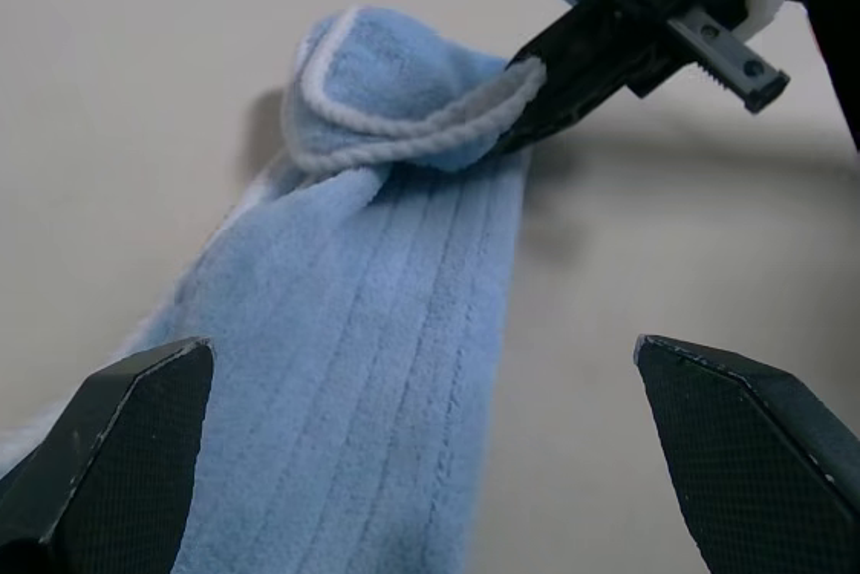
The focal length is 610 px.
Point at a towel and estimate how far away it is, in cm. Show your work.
Position in the image: (348, 291)
Opposite edges: (148, 319), (493, 375)
Apparent size = sqrt((493 - 148)^2 + (375 - 319)^2) = 350 px
Real size ≈ 9.8 cm
Distance from the camera = focal length * real size / apparent size = 610 * 9.8 / 350 = 17.1 cm
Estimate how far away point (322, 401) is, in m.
0.15
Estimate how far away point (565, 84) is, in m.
0.22
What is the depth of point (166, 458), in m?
0.08
